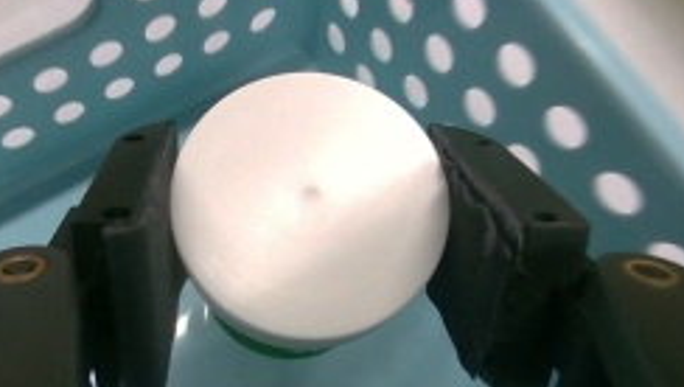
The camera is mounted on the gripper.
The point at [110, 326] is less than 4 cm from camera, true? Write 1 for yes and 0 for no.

0

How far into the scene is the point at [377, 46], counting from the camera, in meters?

0.159 m

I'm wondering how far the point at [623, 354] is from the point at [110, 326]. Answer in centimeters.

6.3 cm

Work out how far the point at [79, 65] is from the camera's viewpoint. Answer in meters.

0.141 m

